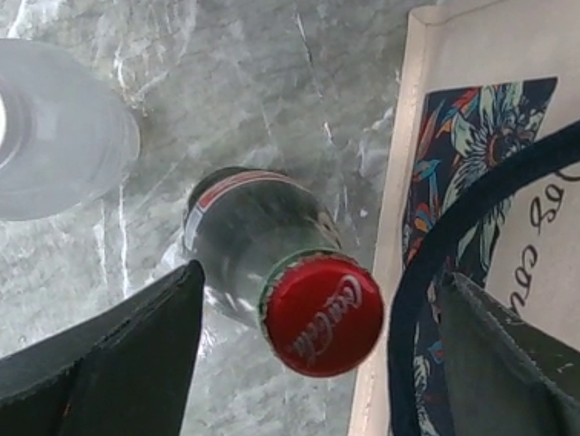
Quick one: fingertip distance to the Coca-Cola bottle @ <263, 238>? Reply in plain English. 2.9 cm away.
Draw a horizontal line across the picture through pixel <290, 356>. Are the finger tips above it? Yes.
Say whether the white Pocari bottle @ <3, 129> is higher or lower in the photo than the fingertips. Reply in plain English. In the photo, the white Pocari bottle @ <3, 129> appears higher than the fingertips.
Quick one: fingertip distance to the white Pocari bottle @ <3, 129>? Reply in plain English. 8.6 cm away.
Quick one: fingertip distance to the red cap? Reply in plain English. 2.0 cm away.
